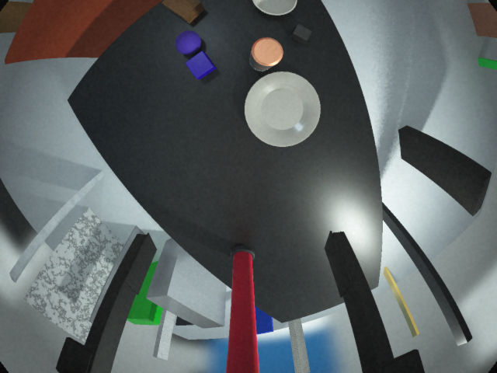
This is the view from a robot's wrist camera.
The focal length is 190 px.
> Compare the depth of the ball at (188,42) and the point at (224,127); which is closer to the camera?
ball at (188,42)
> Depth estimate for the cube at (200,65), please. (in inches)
13
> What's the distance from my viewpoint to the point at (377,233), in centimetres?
68
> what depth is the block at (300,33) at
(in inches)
12
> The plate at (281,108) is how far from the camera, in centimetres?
43
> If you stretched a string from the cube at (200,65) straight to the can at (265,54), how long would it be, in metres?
0.15
